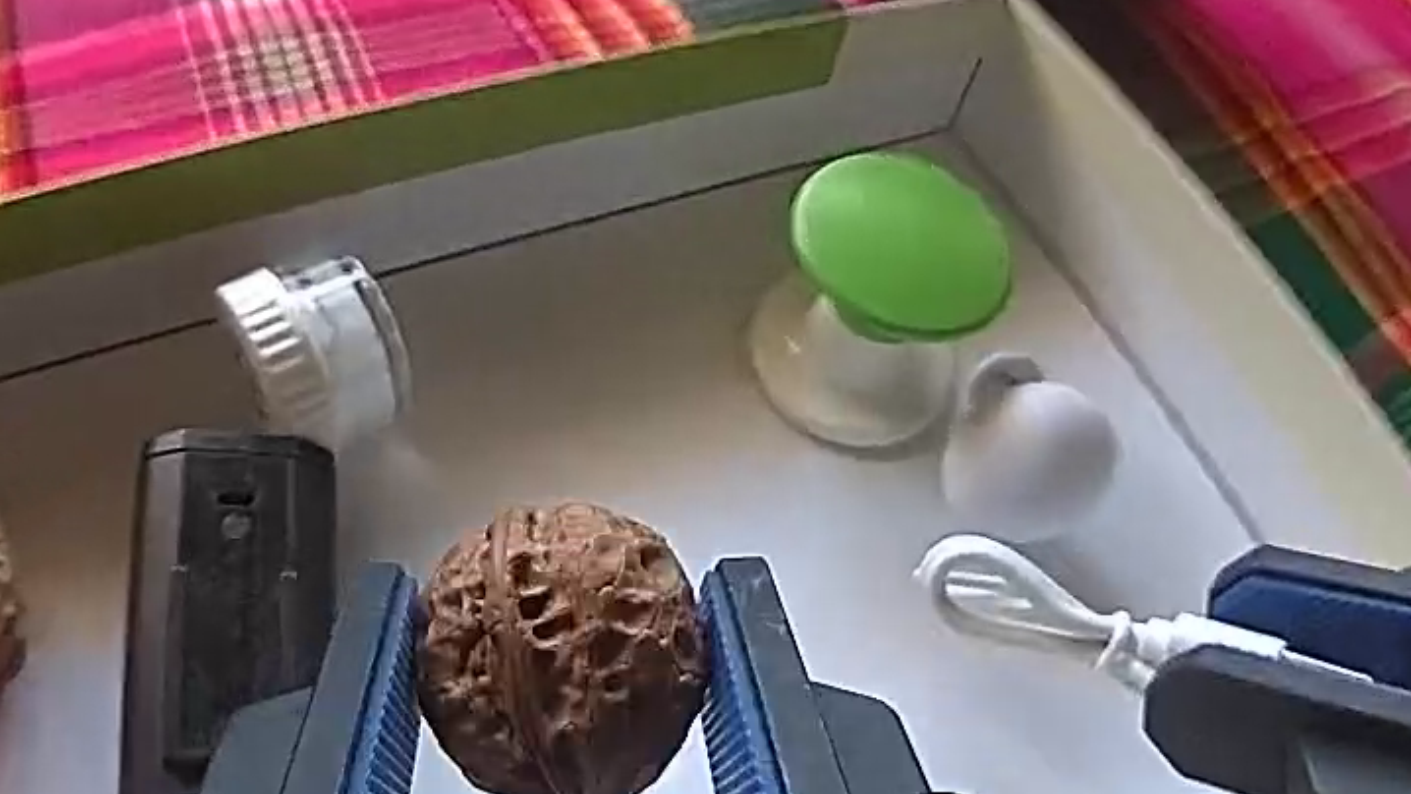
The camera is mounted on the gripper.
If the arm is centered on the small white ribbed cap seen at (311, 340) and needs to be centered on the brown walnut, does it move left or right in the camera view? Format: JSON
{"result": "right"}
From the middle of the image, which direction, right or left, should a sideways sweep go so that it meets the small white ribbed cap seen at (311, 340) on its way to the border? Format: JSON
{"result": "left"}
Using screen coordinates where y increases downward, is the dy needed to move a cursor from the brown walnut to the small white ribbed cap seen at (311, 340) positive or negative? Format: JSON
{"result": "negative"}
